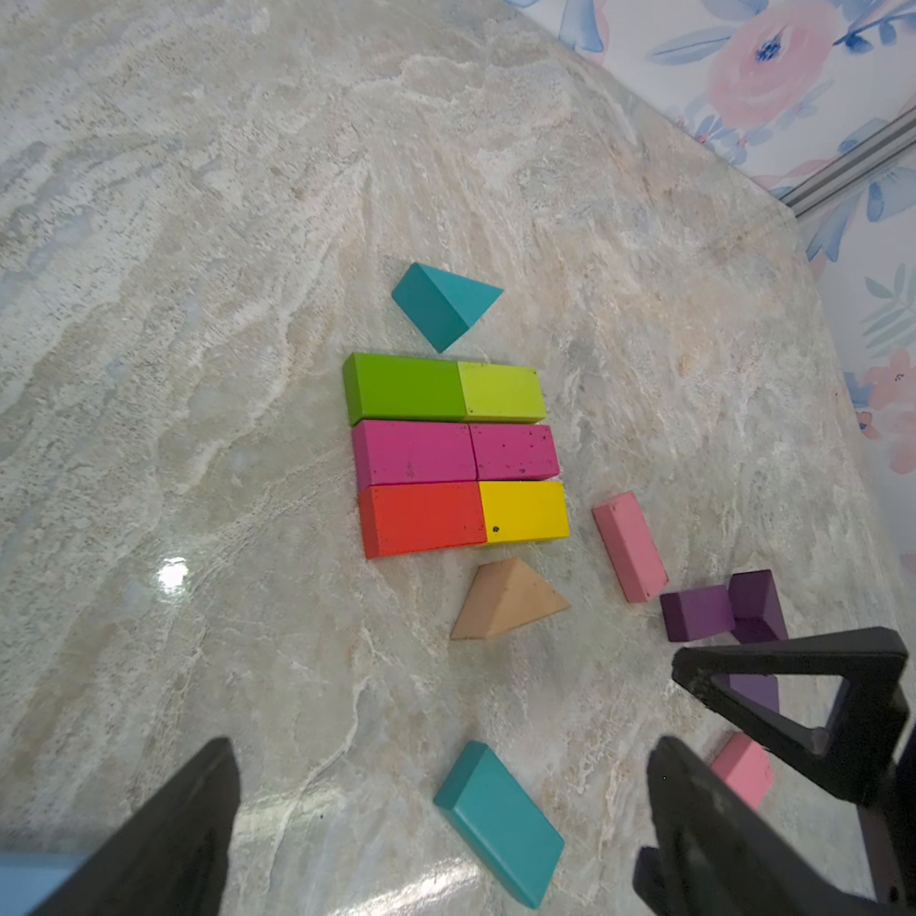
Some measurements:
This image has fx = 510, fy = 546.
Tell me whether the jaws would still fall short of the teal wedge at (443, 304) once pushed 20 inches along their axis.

no

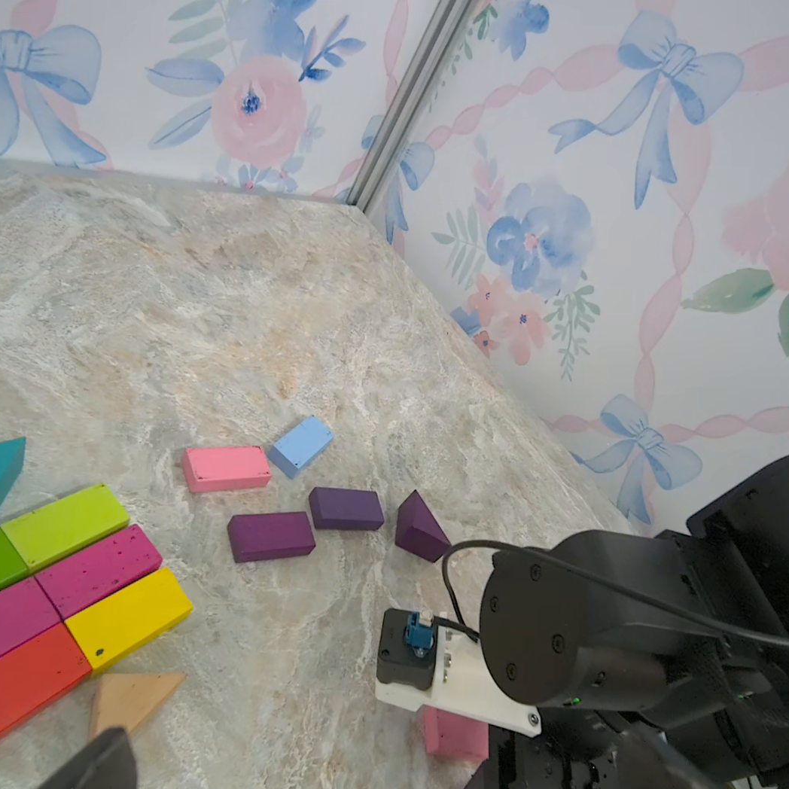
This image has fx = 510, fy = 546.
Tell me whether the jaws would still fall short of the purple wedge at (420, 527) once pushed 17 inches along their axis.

no

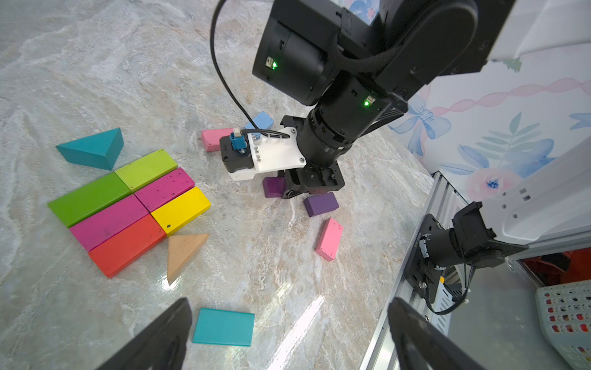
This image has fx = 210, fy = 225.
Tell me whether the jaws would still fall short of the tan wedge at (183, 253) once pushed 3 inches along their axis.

yes

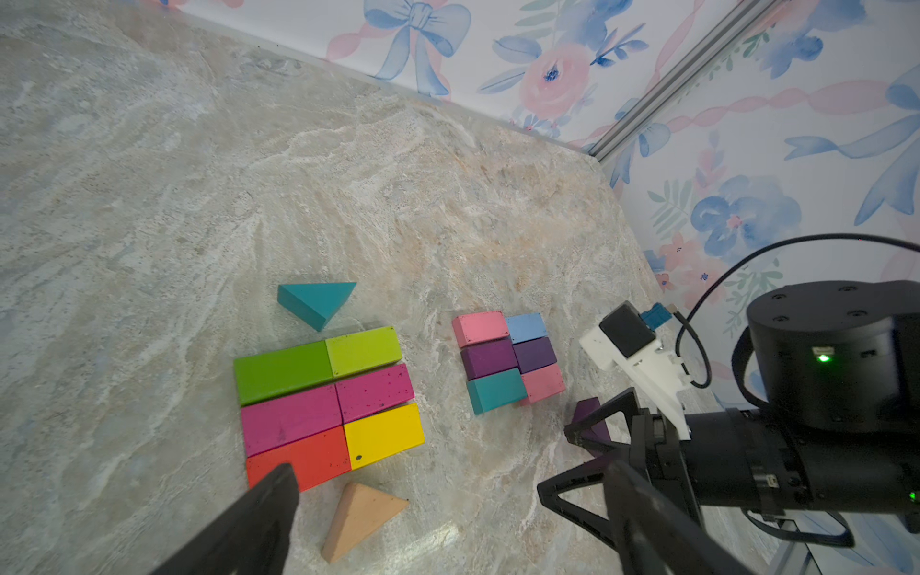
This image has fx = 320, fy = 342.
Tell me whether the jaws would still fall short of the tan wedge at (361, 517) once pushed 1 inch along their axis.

yes

